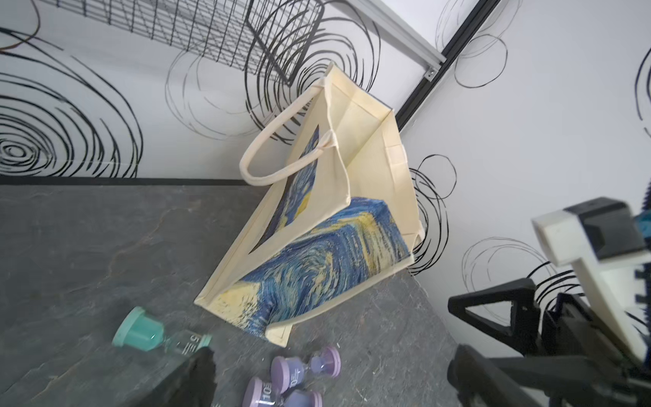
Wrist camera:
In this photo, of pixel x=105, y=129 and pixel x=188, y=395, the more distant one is pixel x=105, y=129.
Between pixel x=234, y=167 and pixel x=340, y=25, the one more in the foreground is pixel x=340, y=25.
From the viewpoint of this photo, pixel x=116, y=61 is 38.1cm away.
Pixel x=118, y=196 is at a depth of 44.3cm.
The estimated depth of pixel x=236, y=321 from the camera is 40.1cm.
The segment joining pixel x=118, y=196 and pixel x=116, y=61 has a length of 19.6cm.
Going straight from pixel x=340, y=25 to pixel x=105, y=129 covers 44.4cm.
